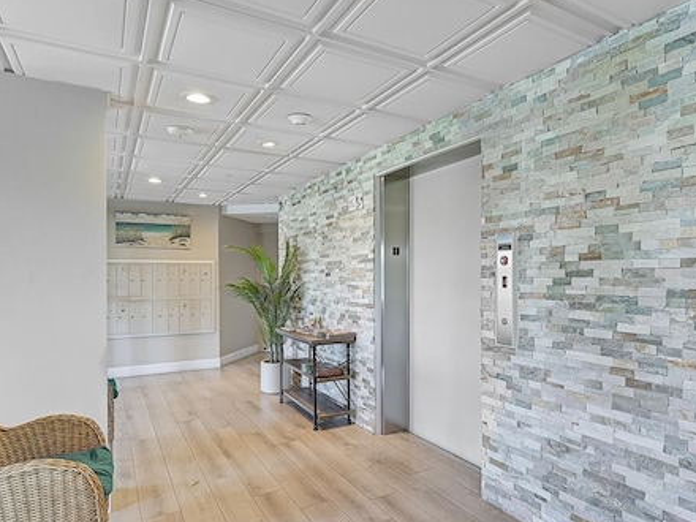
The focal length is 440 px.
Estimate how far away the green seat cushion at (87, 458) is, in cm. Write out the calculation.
Edge pixels: (57, 456), (108, 497)
Actual span ~ 28.5 cm
Span in the image = sqrt((108 - 57)**2 + (497 - 456)**2) = 65 px
Distance = focal length * actual span / span in the image = 440 * 28.5 / 65 = 192.9 cm
